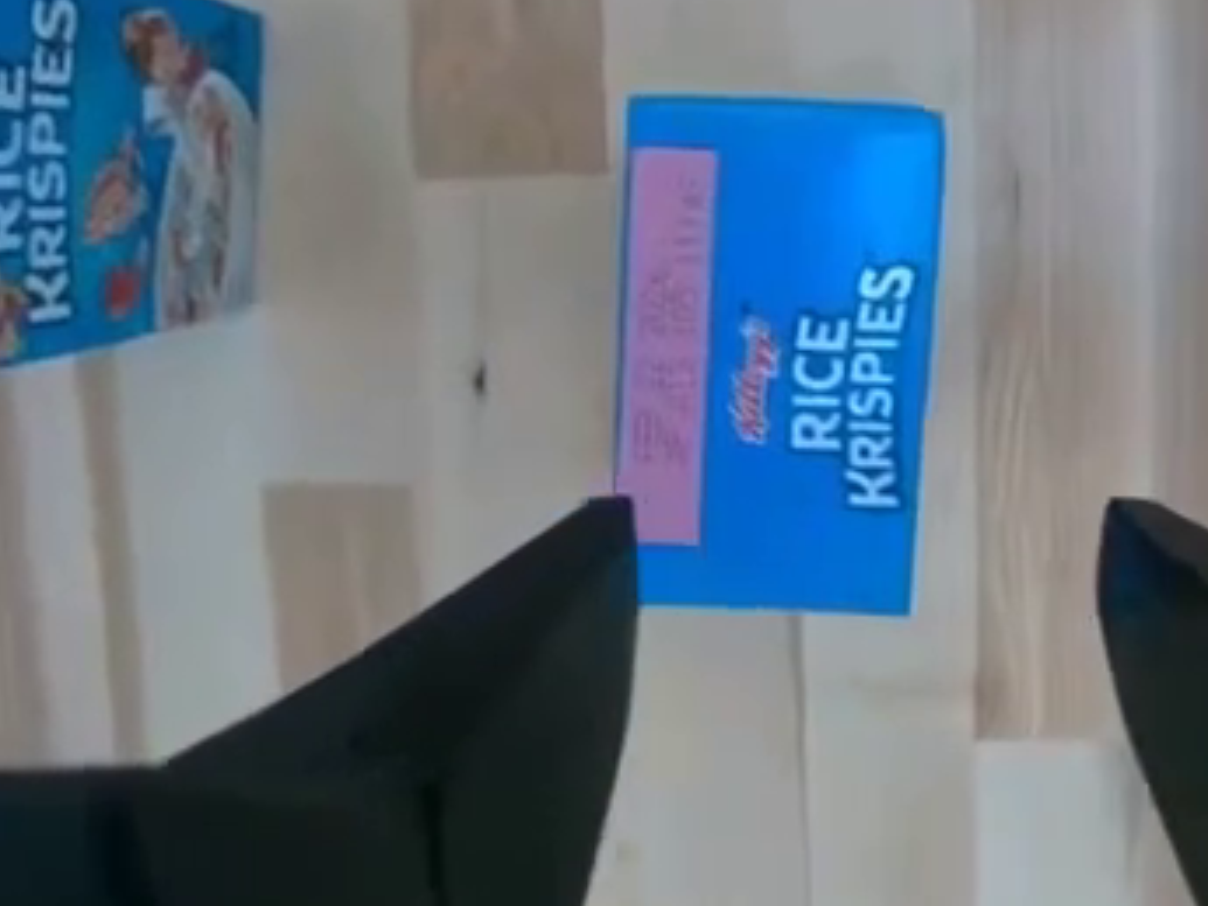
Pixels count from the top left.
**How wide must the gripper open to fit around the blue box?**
4.3 cm

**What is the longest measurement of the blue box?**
7.0 cm

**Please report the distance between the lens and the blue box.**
15.5 cm

